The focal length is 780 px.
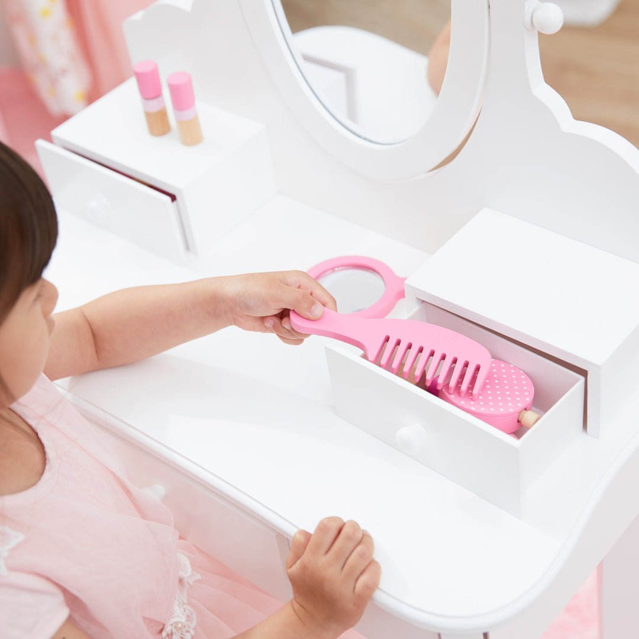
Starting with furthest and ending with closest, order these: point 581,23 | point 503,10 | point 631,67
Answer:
1. point 581,23
2. point 631,67
3. point 503,10

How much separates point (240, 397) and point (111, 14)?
0.97 m

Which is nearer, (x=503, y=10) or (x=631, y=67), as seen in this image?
(x=503, y=10)

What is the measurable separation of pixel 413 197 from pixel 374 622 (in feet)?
1.41

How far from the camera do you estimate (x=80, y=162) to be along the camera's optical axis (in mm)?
947

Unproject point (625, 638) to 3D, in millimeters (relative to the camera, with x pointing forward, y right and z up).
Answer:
(962, 376, -392)

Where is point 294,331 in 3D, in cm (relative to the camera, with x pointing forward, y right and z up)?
(75, -2, -1)

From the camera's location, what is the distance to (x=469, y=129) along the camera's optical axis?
0.74 metres

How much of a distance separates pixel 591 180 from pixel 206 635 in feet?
1.77

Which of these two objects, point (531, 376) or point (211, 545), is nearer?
point (531, 376)

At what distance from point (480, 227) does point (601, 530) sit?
30 centimetres

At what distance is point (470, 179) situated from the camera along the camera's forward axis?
78 centimetres

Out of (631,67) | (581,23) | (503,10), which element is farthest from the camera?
(581,23)

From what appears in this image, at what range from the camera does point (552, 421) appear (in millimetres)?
613

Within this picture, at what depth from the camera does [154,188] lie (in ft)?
3.05

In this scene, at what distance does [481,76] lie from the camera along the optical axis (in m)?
0.69

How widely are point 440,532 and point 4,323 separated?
0.36m

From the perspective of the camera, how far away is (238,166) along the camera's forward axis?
3.05 ft

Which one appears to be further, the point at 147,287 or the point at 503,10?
the point at 147,287

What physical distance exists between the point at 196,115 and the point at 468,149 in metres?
0.34

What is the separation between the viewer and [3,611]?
53cm

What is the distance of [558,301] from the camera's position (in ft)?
2.21

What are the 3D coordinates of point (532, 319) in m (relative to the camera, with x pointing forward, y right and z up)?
(0.66, 0.18, 0.00)
